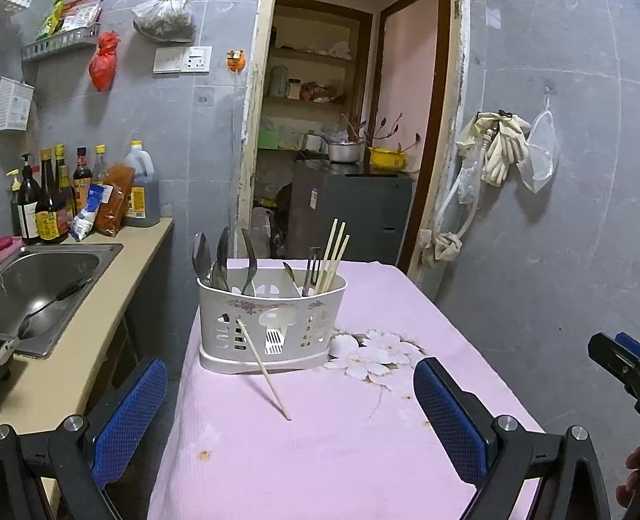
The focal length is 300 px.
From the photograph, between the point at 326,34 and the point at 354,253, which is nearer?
the point at 354,253

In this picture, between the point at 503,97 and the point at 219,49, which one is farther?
the point at 503,97

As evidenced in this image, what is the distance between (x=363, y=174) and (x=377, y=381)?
1.15 meters

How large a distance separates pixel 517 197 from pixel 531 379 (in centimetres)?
58.7

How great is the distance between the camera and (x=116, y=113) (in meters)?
0.68

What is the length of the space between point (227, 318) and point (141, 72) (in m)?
0.81

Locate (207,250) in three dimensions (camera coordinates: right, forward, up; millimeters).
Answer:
(-131, 334, 12)

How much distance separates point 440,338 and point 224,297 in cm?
41.0

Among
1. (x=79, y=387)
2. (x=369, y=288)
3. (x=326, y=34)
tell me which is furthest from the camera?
(x=326, y=34)

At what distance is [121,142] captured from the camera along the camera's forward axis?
720mm

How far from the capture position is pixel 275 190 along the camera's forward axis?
2.08 m

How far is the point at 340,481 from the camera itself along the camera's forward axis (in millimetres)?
250

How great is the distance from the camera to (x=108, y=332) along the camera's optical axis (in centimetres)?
37.5

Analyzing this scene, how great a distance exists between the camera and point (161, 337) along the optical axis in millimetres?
1022

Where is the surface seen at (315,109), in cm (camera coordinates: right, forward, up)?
(-1.2, 208.5, 114.0)

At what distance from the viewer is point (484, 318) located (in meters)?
0.97

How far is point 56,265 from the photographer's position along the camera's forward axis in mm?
561

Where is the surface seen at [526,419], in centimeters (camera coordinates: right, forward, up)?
(33.3, 33.9, -23.9)

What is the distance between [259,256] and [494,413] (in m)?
1.73

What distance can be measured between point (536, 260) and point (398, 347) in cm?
63.3

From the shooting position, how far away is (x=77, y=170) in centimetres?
66.2

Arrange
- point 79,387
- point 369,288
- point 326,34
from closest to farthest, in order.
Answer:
point 79,387 < point 369,288 < point 326,34
